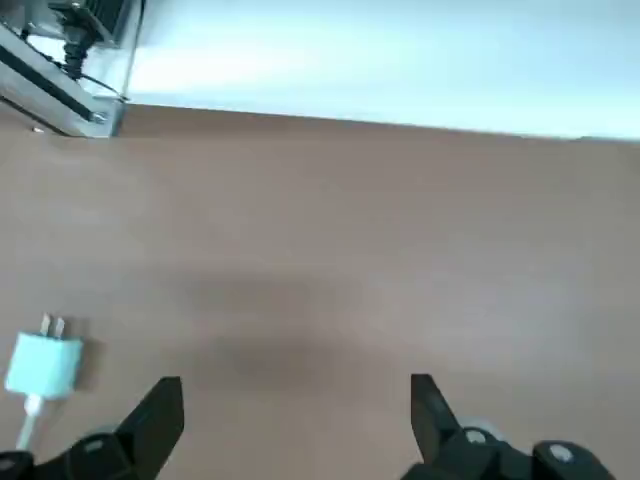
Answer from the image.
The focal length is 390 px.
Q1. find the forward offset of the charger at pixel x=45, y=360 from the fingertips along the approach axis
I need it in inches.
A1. 5.5

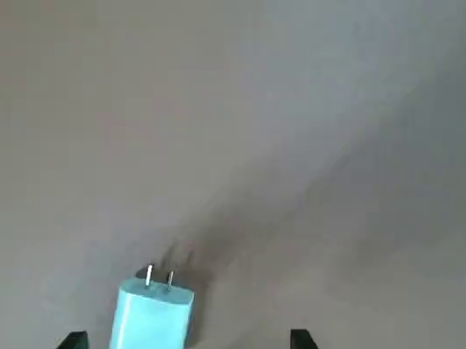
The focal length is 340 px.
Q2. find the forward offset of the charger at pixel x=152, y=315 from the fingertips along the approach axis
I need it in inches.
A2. 1.3

